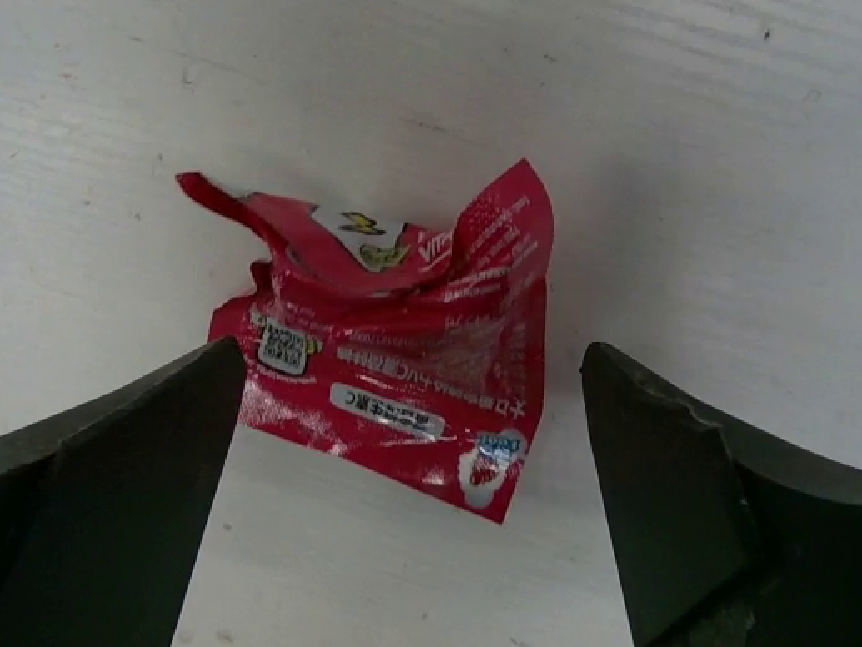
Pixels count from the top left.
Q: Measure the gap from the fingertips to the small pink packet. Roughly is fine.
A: 2cm
